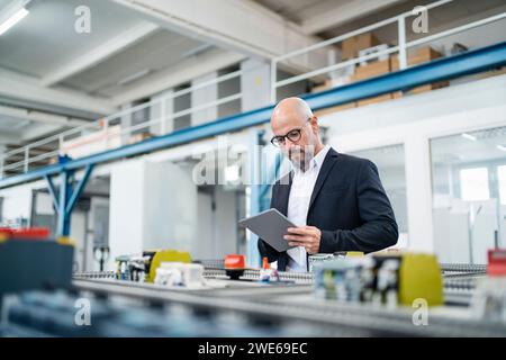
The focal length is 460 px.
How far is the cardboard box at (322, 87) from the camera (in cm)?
569.5
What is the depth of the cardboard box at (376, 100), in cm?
474.6
